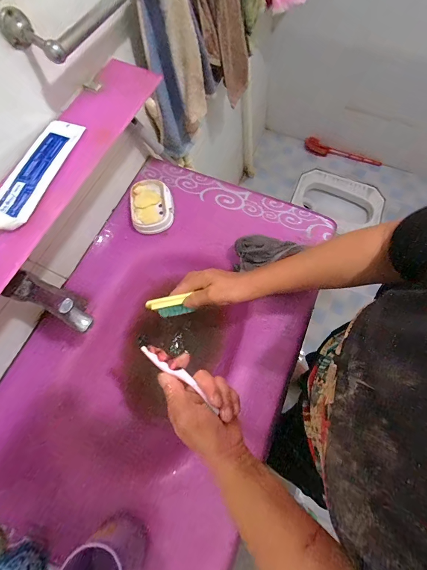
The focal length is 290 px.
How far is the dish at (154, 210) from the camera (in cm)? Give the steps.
Edge pixels: (151, 179), (151, 235)
True size ≈ 12.9 cm
Size in the image = 235 - 179 = 56 px
Depth = focal length * true size / size in the image = 290 * 12.9 / 56 = 66.8 cm
